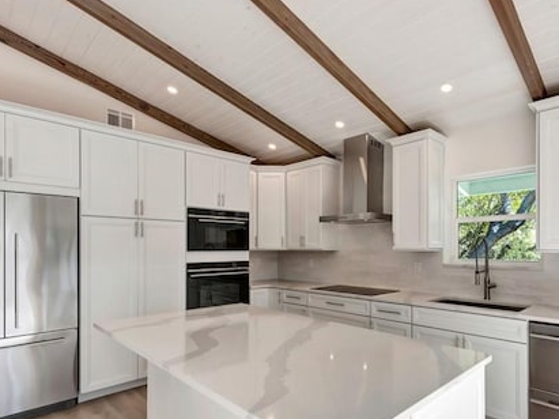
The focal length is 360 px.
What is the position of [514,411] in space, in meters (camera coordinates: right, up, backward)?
(1.65, -1.42, -2.18)

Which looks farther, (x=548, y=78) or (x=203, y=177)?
(x=203, y=177)

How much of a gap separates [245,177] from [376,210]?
5.09 ft

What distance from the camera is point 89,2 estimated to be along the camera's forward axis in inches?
117

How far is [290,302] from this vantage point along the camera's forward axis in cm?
414

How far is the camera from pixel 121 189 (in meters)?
3.45

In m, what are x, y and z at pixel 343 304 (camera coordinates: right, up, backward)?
(0.66, -0.96, -3.47)

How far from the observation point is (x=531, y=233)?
2.80 metres

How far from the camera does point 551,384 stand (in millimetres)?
2011

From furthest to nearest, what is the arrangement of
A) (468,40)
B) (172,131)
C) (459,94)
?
(172,131) > (459,94) > (468,40)

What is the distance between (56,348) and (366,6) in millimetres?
3434

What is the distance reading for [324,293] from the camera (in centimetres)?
369

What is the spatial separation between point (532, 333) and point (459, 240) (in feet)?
4.29

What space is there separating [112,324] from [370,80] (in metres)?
2.64

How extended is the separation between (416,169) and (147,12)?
8.40ft

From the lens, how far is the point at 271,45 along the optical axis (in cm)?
300

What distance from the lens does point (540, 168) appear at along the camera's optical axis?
241cm

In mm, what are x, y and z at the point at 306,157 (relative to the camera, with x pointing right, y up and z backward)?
(401, 679, -4804)

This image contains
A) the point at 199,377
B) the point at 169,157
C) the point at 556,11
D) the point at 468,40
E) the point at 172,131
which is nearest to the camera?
the point at 199,377

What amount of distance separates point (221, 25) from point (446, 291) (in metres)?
3.04

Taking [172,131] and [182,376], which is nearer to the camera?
[182,376]

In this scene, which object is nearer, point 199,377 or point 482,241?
point 199,377

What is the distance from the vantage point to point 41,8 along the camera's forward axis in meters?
3.26
